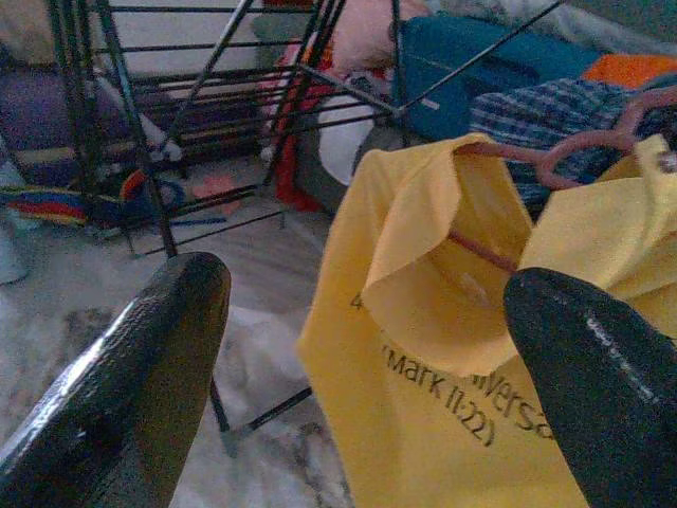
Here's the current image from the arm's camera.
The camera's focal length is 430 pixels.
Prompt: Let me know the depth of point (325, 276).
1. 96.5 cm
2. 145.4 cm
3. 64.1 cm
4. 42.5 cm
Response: 4.

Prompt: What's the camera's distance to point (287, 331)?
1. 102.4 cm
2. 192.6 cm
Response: 1.

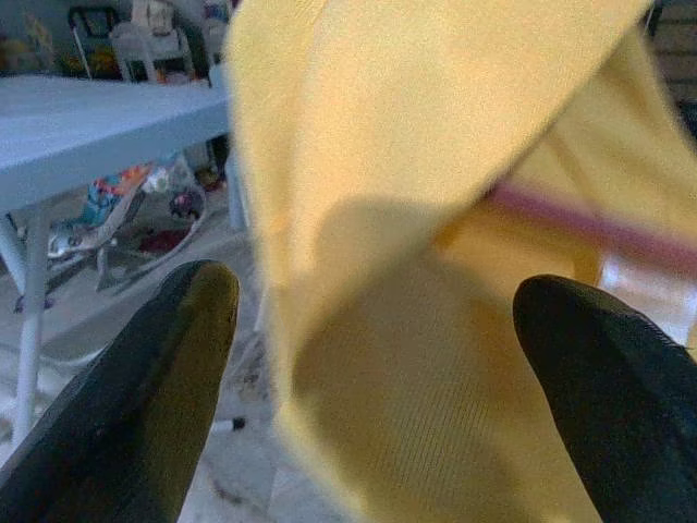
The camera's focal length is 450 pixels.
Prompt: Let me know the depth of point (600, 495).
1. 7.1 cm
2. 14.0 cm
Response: 1.

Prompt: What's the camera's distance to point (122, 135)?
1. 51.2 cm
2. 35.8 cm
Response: 1.

